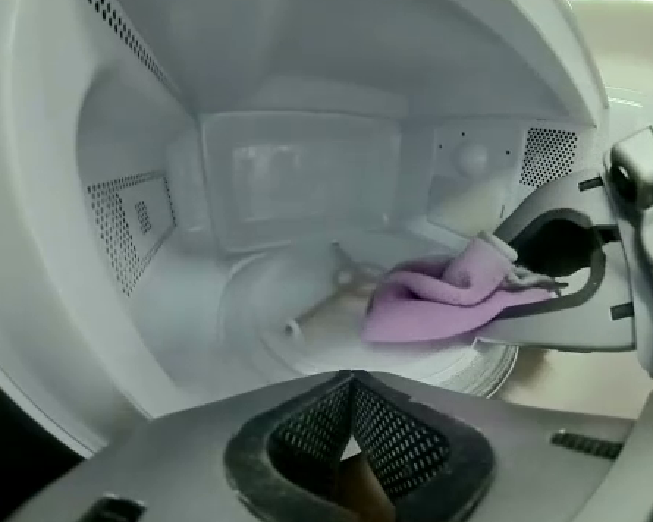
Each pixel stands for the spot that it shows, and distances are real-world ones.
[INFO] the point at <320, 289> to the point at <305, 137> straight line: 20 cm.
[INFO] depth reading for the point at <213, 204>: 25 cm.
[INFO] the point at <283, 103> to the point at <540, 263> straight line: 29 cm.
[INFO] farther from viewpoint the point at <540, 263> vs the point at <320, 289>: The point at <320, 289>.
